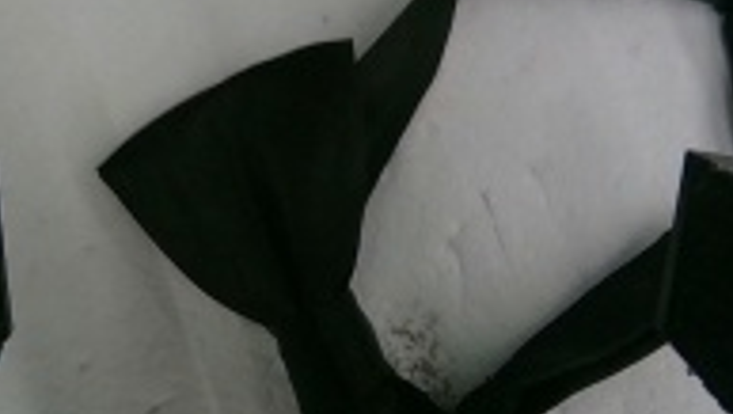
Between point <104, 412> and point <674, 389>, the nearer to the camera turns out to be point <104, 412>.
The picture puts point <328, 169> at a depth of 13 centimetres.
Measured point to point, point <423, 301> and point <674, 389> are 5 centimetres apart.
Looking through the camera, point <423, 301> is about 15 centimetres away.
Between point <74, 119> and point <685, 404>, the one more in the foreground is point <74, 119>.
The vector from point <104, 412> to point <328, 169> has a length of 6 centimetres.
Relative to the camera, point <533, 366> sits at a depth of 14 centimetres.
